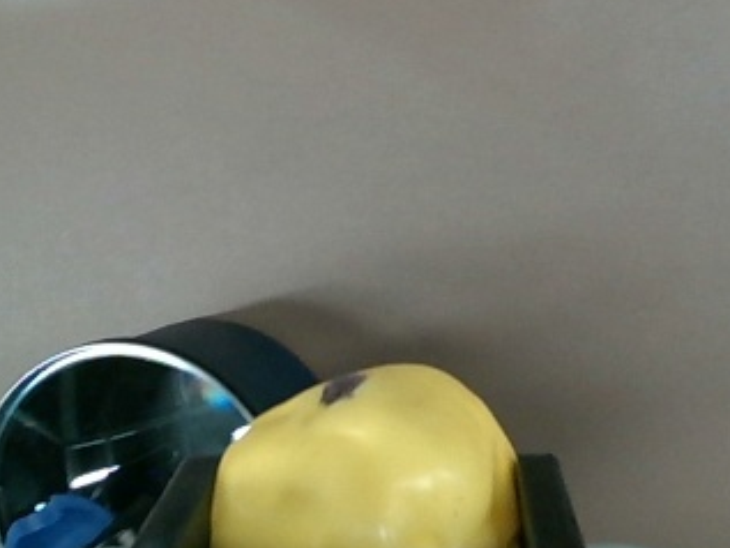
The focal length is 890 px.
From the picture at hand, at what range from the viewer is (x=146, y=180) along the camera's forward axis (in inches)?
20.13

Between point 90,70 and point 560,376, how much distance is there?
12.31 inches

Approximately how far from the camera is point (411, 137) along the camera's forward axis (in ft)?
1.509

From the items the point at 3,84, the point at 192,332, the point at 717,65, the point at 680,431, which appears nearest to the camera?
the point at 717,65

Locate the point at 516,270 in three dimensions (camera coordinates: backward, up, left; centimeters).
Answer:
(-45.2, 0.2, -7.8)

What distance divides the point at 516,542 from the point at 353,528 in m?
0.028

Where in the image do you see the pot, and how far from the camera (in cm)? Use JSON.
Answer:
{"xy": [240, 358], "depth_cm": 45.3}

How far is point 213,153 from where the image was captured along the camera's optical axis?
49.6cm

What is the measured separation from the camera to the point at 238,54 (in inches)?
19.06

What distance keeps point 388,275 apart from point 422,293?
0.021 metres

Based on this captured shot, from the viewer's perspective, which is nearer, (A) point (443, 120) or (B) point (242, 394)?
(B) point (242, 394)

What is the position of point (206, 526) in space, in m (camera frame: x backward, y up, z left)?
(-0.147, -0.039, 0.025)

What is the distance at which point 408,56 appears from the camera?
0.454 meters

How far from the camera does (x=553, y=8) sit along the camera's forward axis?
428 mm

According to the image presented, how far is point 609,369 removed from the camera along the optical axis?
1.457 feet

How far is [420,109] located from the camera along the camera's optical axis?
1.498 ft

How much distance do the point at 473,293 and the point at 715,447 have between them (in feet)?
0.457

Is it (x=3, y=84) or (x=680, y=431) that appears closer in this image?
(x=680, y=431)
